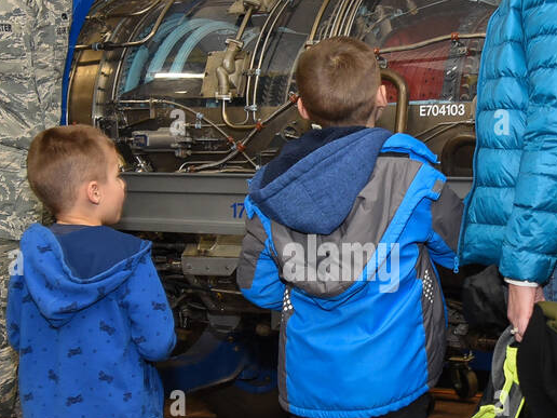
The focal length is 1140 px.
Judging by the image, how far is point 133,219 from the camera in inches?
160

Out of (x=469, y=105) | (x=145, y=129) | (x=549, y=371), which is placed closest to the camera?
(x=549, y=371)

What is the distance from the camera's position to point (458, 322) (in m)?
3.77

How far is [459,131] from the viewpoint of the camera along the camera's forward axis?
12.4 ft

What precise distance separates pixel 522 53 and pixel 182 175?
171 cm

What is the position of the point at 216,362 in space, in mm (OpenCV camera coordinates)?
(-280, 691, 5122)

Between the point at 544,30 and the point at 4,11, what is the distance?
1962 mm

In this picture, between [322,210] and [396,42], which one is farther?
[396,42]

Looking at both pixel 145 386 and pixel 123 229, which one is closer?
pixel 145 386

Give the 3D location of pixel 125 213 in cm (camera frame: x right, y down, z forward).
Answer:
(-54, 2, 408)

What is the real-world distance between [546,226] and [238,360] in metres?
3.00

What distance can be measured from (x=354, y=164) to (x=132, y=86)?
2043mm

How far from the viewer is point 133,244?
301cm

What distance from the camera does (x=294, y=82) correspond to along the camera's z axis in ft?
13.8

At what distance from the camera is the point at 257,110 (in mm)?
4221

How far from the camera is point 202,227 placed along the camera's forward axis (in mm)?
3918

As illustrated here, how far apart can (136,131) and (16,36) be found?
0.84m

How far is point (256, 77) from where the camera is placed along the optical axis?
4.27 m

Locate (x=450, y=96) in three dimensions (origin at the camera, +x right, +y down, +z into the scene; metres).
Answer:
(0.57, -0.37, 3.82)

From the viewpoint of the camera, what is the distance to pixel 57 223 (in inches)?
120

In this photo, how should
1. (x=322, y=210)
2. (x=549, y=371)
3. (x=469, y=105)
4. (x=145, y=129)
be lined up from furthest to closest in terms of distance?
(x=145, y=129) → (x=469, y=105) → (x=322, y=210) → (x=549, y=371)

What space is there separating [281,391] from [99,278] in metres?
0.56
